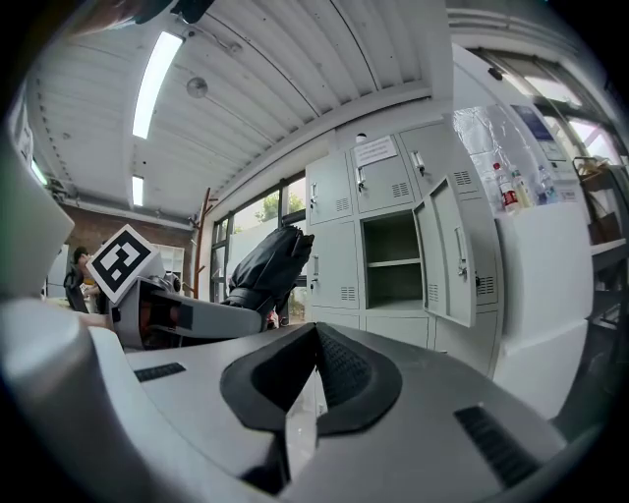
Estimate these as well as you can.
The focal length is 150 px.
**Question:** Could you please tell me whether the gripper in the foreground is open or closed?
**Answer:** It looks closed, or nearly so.

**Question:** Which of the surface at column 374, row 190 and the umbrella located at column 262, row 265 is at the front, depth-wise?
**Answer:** The umbrella located at column 262, row 265, I think.

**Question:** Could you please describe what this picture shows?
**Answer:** A wide-angle view from a gripper shows a room with grey metal lockers, one of them open, along with a folded dark umbrella, some bottles and windows.

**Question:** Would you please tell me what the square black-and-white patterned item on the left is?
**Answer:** A fiducial marker tag.

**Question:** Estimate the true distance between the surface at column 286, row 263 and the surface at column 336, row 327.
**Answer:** ~10.4 cm

